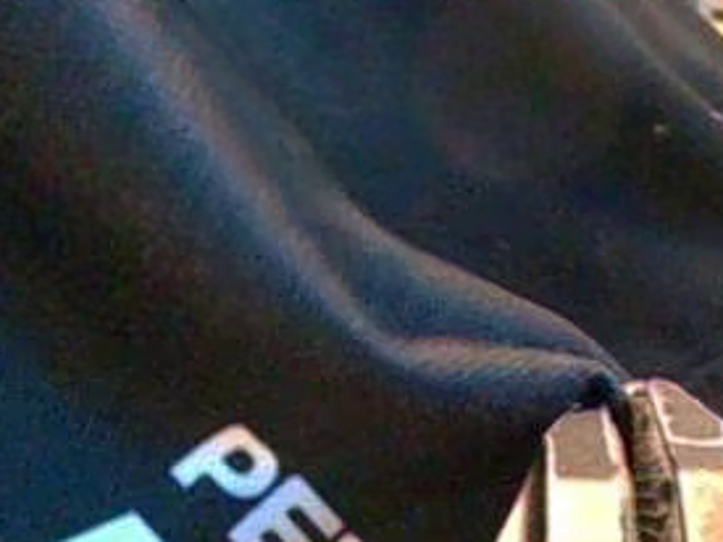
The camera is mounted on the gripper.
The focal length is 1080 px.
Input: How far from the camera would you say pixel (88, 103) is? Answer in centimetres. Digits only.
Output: 9.5
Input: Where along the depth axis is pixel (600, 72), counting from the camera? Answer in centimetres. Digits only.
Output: 13.6
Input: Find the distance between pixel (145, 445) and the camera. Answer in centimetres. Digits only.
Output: 10.8
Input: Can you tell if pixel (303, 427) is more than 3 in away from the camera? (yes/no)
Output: yes
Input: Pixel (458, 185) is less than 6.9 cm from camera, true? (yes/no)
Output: no
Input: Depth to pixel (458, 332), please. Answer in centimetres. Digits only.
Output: 11.3
